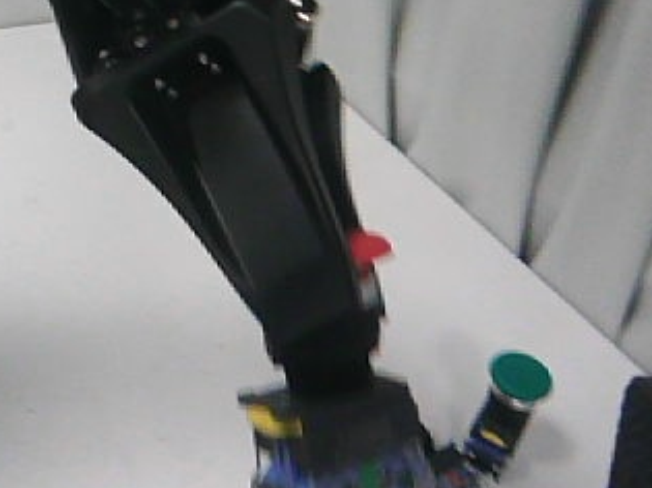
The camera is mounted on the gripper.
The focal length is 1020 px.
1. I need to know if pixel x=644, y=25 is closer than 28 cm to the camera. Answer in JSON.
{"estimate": false}
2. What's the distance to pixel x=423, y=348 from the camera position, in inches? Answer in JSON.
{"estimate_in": 28}
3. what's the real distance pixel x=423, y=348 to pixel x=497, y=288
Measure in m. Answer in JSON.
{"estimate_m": 0.10}
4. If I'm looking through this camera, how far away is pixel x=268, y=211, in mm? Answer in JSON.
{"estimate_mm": 265}
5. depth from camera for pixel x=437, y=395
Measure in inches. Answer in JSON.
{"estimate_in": 27}
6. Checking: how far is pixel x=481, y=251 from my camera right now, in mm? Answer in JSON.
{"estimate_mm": 813}
